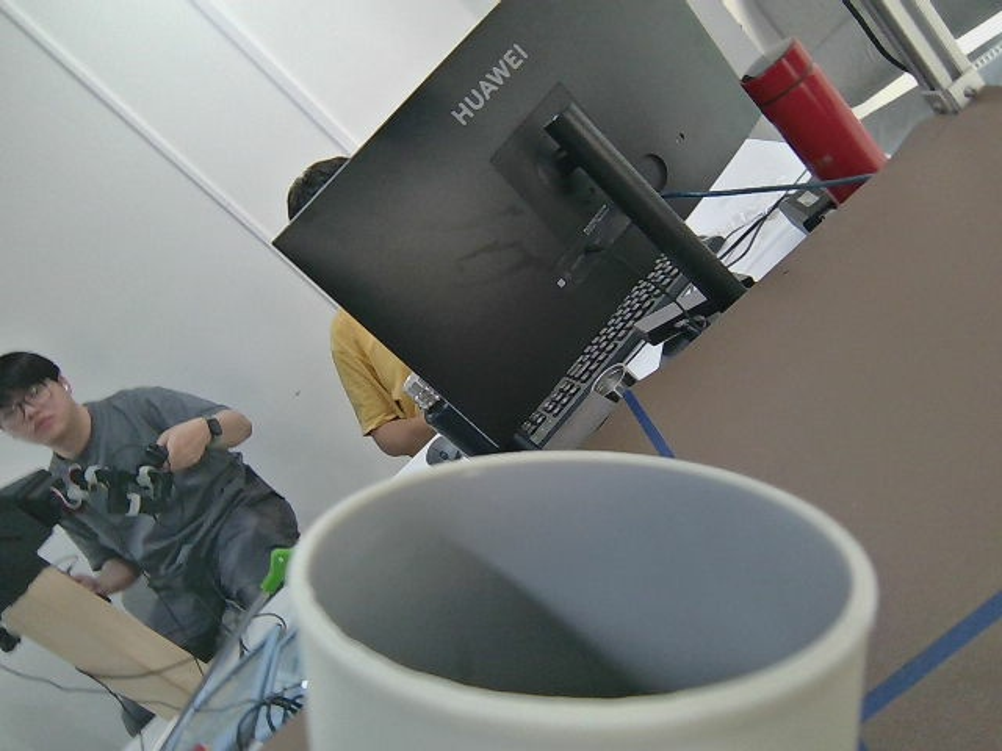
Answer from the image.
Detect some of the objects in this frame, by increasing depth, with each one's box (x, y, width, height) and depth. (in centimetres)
red cylinder: [741, 39, 145, 164], 69.4 cm
black computer monitor: [274, 0, 484, 451], 73.8 cm
computer keyboard: [521, 257, 166, 190], 98.3 cm
wooden board: [3, 566, 202, 152], 147.1 cm

